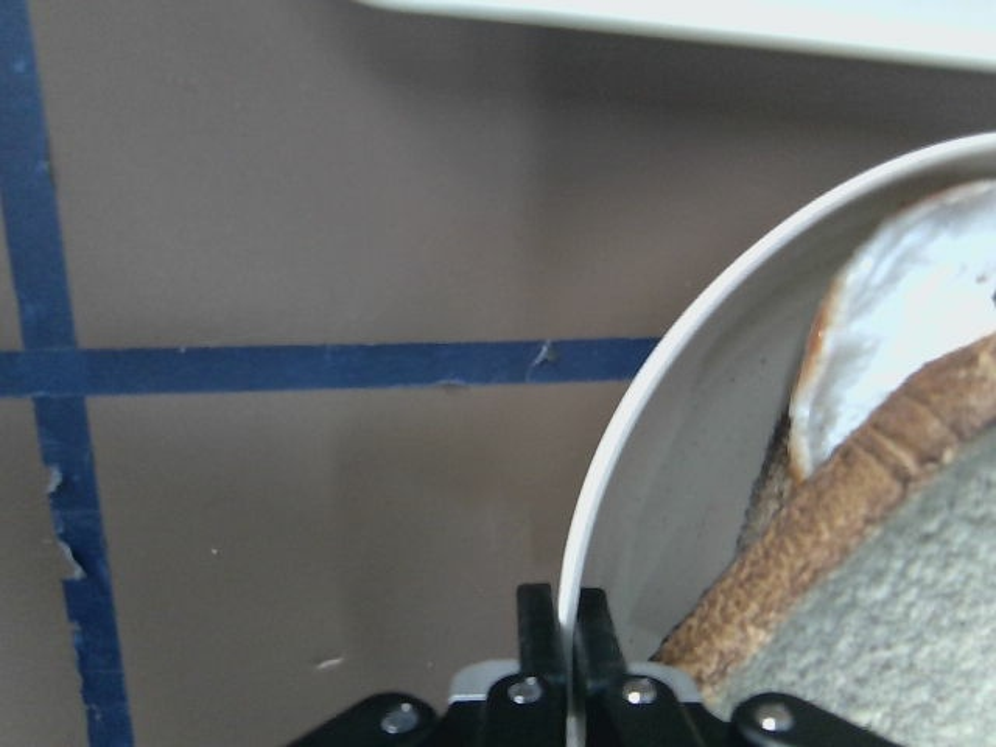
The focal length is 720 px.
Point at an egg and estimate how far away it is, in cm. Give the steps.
Position in the image: (911, 299)
Edges: (845, 265), (922, 365)
Size in the image = √((922 − 845)² + (365 − 265)²) = 126 px
Actual size ≈ 2.8 cm
Depth = focal length × actual size / size in the image = 720 × 2.8 / 126 = 16.0 cm
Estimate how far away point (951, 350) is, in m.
0.155
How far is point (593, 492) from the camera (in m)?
0.169
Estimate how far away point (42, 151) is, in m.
0.137
